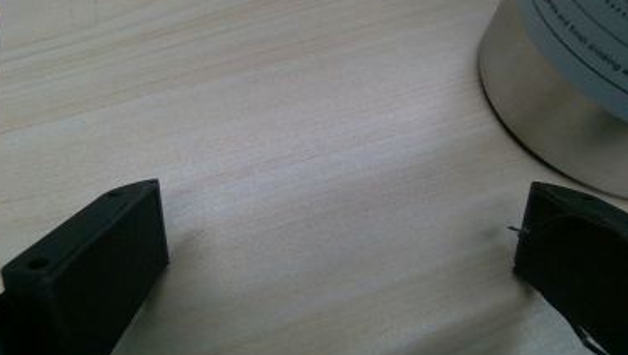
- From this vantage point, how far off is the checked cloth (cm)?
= no checked cloth in view
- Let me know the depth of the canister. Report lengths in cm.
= 9.3
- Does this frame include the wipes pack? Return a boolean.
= false
